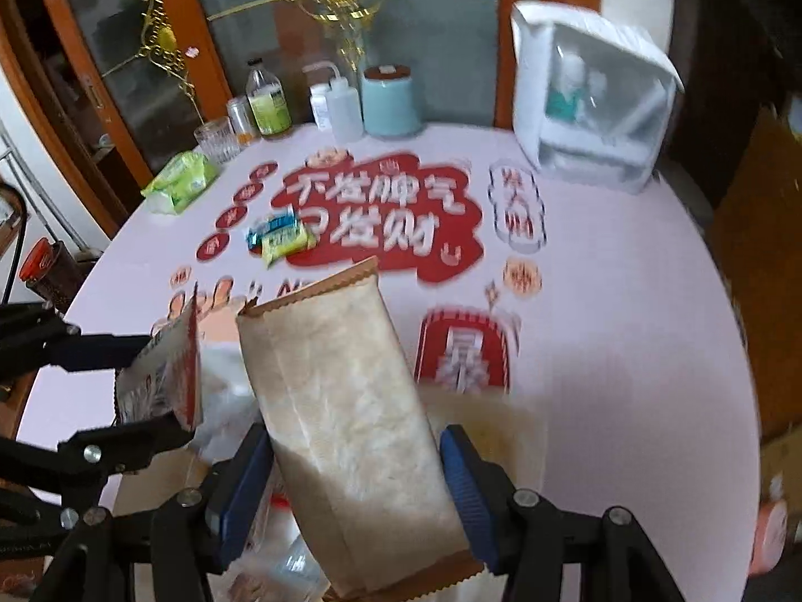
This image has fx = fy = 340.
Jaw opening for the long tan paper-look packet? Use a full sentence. The real width of the long tan paper-look packet is roughly 0.052 m.
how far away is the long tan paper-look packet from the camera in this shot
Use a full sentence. The depth of the long tan paper-look packet is 0.109 m.
